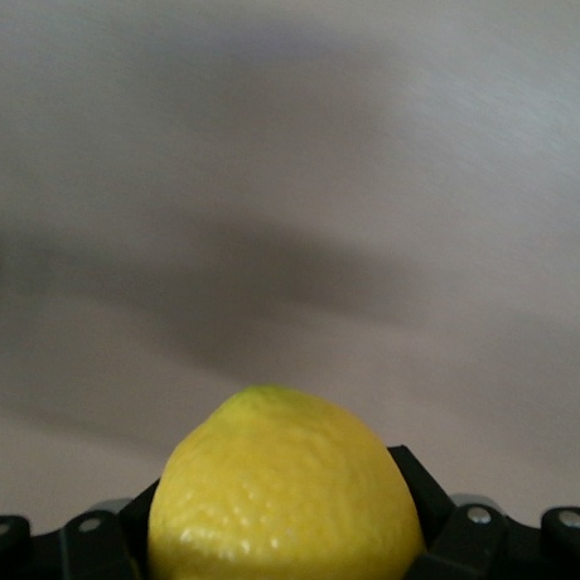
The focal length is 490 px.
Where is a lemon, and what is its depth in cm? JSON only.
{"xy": [283, 488], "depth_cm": 9.4}
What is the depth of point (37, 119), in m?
0.224
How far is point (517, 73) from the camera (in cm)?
20.3
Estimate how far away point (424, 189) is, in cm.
22.2
